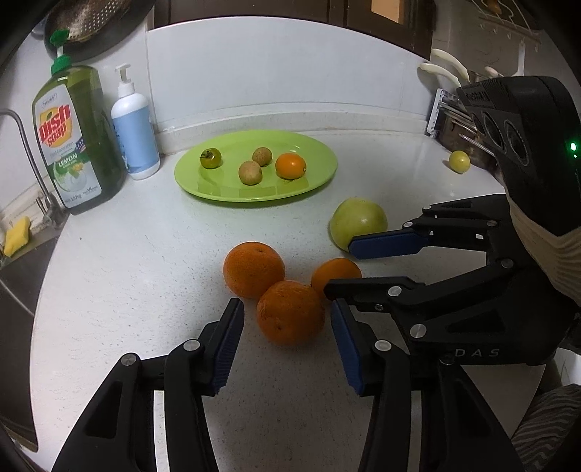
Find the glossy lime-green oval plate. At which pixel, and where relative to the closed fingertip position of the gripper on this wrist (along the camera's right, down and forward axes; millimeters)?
[312,178], offset (29, -115, 123)

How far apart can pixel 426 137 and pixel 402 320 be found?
2.239 ft

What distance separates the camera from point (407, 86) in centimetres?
42.1

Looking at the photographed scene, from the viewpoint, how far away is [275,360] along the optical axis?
130 mm

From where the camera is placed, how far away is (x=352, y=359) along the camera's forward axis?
80mm

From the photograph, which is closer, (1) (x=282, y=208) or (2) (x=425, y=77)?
(1) (x=282, y=208)

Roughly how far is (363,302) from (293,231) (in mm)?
116

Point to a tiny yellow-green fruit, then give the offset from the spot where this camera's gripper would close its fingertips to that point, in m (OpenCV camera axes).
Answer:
(459,161), offset (0.361, -0.214, 0.210)

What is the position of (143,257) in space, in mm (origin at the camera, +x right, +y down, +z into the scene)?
(-138, 10, 182)

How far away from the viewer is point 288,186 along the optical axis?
24.2cm

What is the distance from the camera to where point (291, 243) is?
0.201 meters

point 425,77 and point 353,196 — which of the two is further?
point 425,77

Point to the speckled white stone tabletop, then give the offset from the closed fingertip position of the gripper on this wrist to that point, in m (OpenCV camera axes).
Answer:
(120, 276), offset (-0.157, -0.007, 0.035)

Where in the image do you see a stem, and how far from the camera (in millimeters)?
[211,158], 270 millimeters

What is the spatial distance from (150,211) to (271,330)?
211 millimetres

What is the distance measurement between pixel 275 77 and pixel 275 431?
0.487 m

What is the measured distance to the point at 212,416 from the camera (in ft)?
0.331

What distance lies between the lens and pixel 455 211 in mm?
123

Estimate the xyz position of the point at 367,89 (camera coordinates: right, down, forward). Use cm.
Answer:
(18.7, -37.1, 40.6)

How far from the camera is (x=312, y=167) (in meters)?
0.281

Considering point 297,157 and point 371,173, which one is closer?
point 297,157
